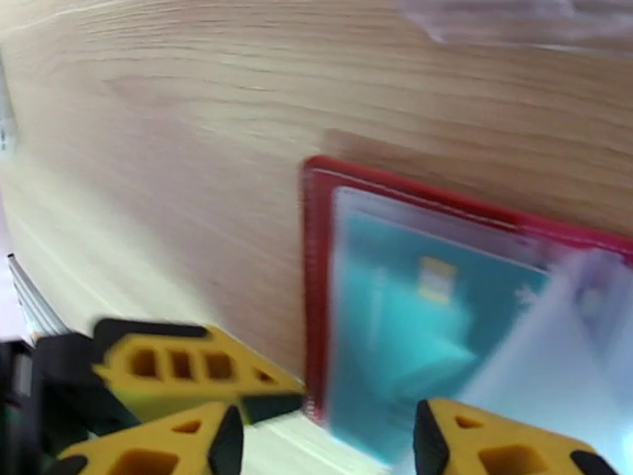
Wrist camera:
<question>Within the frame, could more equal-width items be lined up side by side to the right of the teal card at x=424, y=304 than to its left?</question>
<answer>no</answer>
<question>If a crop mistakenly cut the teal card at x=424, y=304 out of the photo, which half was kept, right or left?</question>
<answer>left</answer>
